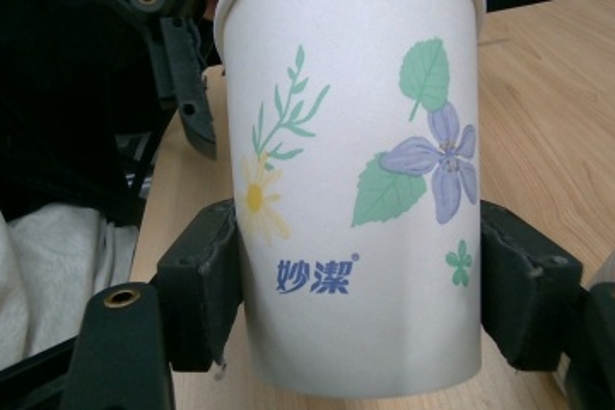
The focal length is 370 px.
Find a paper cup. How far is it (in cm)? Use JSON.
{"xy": [352, 72], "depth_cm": 6.8}
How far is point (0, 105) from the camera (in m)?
0.309
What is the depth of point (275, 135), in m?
0.073
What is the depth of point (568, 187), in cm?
27.0
